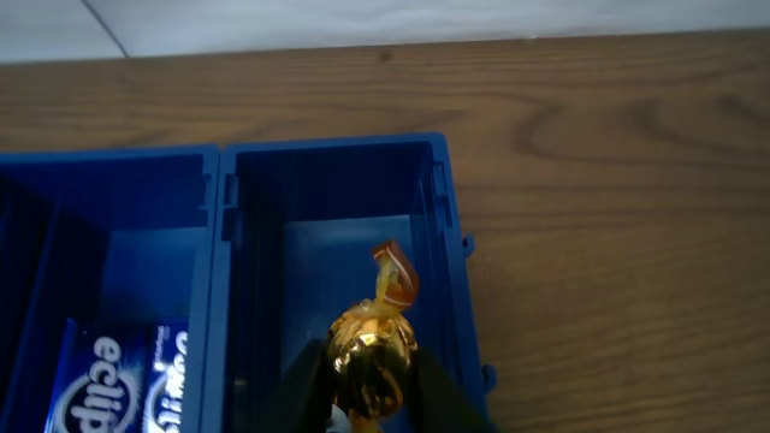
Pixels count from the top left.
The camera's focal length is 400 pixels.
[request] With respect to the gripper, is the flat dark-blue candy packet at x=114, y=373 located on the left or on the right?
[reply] left
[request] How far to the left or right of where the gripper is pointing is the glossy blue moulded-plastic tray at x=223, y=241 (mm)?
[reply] 65 millimeters left
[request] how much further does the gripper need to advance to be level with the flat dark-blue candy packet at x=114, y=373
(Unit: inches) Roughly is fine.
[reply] approx. 2 inches
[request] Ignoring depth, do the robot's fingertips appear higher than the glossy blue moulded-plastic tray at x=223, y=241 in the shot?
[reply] no
